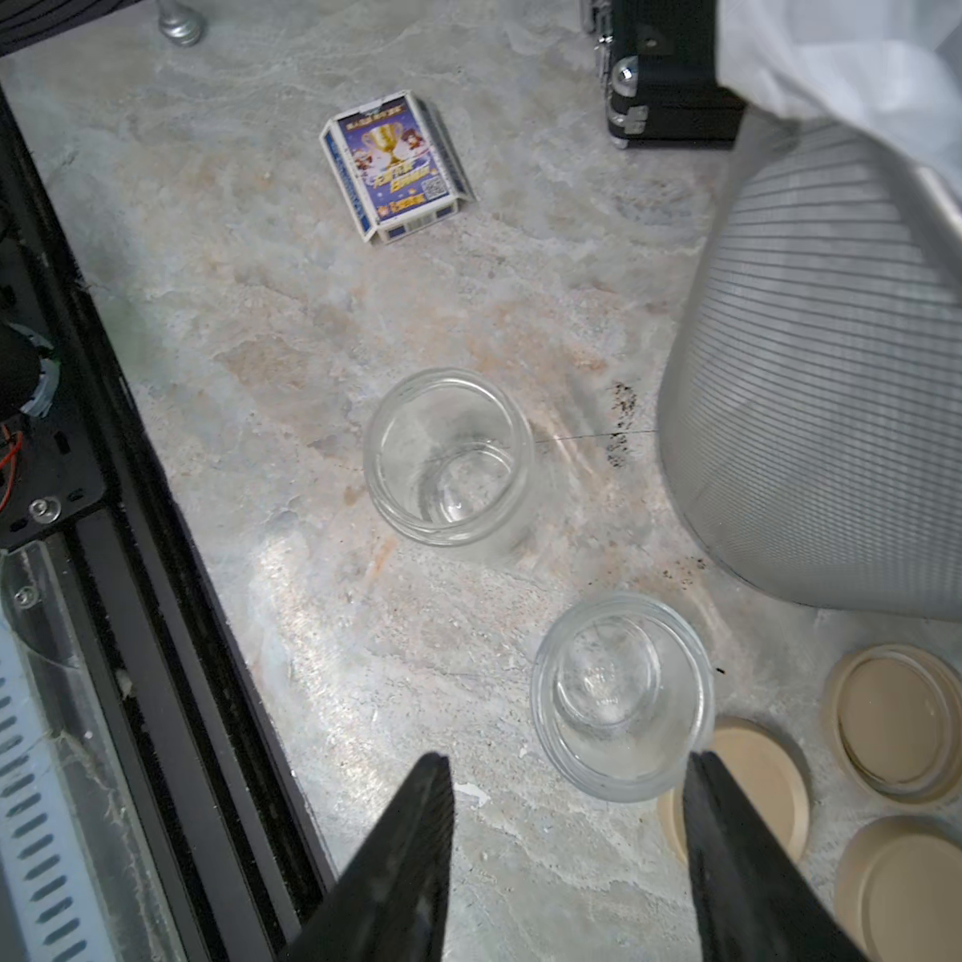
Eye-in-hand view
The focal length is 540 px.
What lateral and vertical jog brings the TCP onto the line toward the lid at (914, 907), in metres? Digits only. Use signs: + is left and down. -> (-0.194, 0.247)
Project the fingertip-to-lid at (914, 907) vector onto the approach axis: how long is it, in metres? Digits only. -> 0.108
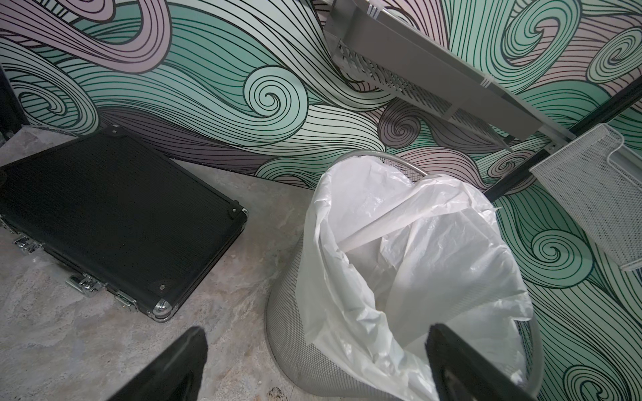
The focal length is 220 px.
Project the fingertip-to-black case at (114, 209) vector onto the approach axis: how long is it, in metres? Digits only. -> 0.233
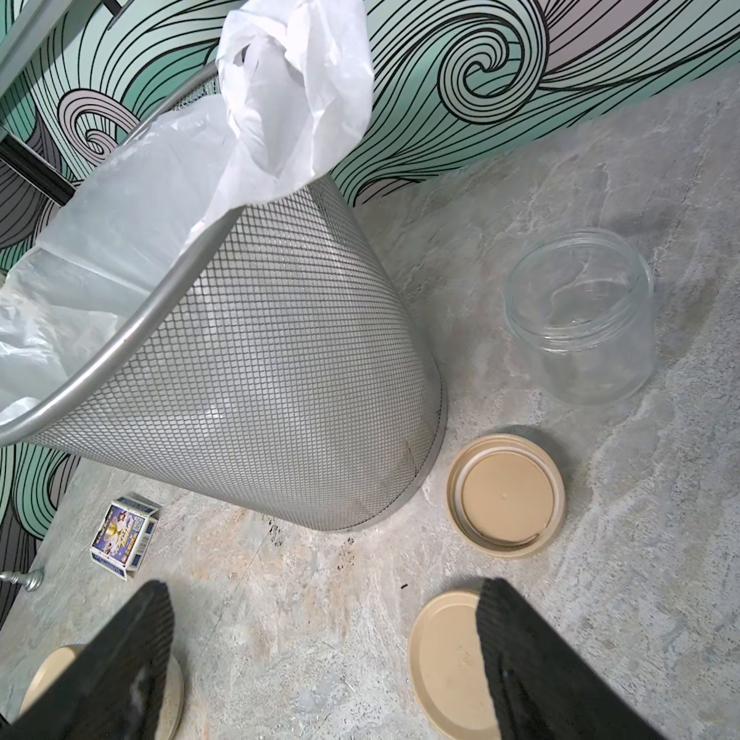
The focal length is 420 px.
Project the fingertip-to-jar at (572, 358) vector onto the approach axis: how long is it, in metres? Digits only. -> 0.178
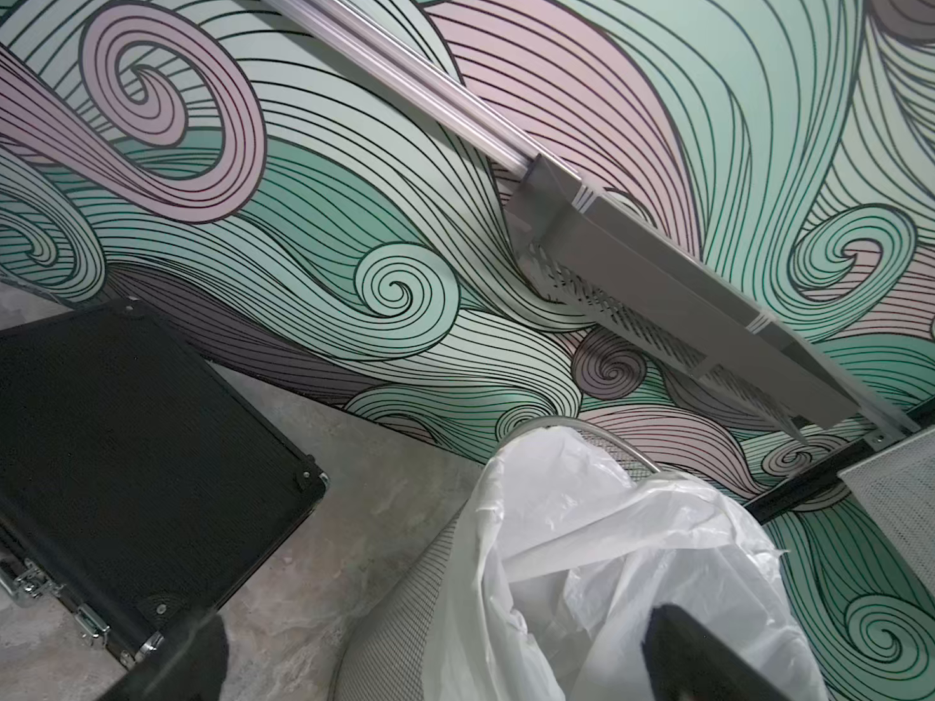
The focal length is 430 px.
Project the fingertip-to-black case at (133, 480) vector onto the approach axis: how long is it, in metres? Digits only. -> 0.220
